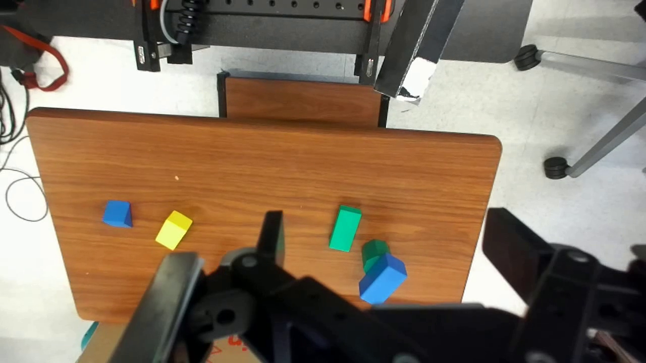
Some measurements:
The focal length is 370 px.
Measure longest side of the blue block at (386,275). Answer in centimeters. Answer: 6.9 centimeters.
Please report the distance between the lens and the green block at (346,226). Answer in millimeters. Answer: 486 millimeters.
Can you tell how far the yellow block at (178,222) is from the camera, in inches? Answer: 19.4 inches.
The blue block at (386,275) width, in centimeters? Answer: 4.0 centimeters.
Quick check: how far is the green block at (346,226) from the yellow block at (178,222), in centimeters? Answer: 22.4 centimeters.
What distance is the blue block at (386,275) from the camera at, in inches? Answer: 17.8 inches.
